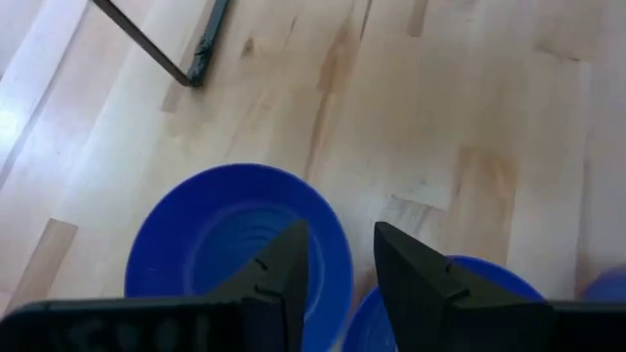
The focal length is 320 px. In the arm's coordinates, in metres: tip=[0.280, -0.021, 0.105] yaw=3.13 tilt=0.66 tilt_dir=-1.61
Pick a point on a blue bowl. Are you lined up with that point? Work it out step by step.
Blue bowl: pixel (227, 210)
Spot straight below the gripper: (329, 255)
Gap right in the image ≈ -0.068 m
Gap up in the image ≈ 0.030 m
Image right, in the arm's axes = (cos(yaw), sin(yaw)) = (cos(3.13), sin(3.13)) = (-1.000, 0.012)
Image up, in the arm's axes = (-sin(yaw), cos(yaw)) = (-0.012, -1.000)
Move = gap right × image right + gap up × image up = -0.068 × (-1.000, 0.012) + 0.030 × (-0.012, -1.000) = (0.068, -0.031) m
Target = tip + move = (0.280, -0.021) + (0.068, -0.031) = (0.348, -0.052) m
Distance to move = √(0.068² + (-0.031)²) = 0.075 m
Lined up (within 0.02 m)? 0.075 ≥ 0.02, so no
